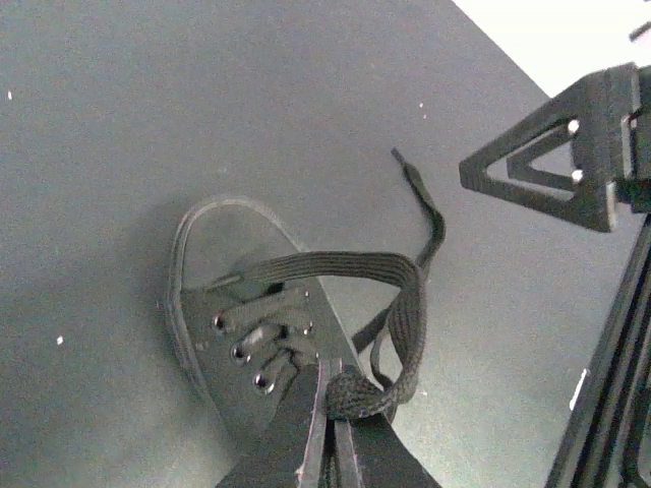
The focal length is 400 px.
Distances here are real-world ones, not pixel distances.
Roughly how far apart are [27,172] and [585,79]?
28.1 centimetres

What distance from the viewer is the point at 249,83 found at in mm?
314

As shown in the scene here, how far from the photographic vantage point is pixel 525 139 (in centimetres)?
19.2

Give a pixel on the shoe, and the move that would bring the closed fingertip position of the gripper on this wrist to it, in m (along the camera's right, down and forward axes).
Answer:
(204, 255), offset (-0.059, -0.029, 0.098)

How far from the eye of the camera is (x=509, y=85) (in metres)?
0.479

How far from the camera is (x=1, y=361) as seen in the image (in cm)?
18.1

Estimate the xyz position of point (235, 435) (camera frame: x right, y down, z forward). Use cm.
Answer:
(-3.9, 8.2, 17.2)

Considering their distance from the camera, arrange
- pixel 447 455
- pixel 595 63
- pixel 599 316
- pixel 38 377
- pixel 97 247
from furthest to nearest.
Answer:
pixel 595 63 > pixel 599 316 > pixel 447 455 > pixel 97 247 > pixel 38 377

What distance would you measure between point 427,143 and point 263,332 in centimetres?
25.9

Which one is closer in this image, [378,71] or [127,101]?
[127,101]

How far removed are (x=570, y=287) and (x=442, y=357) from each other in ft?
0.561

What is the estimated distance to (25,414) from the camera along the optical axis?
0.176 metres

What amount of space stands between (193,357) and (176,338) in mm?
16

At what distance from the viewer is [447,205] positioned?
344mm

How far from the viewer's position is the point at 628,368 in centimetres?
34.3

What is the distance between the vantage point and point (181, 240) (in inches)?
7.73

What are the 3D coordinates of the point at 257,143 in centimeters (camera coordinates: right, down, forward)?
(-5.0, -7.5, 29.1)

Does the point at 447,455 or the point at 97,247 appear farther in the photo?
the point at 447,455
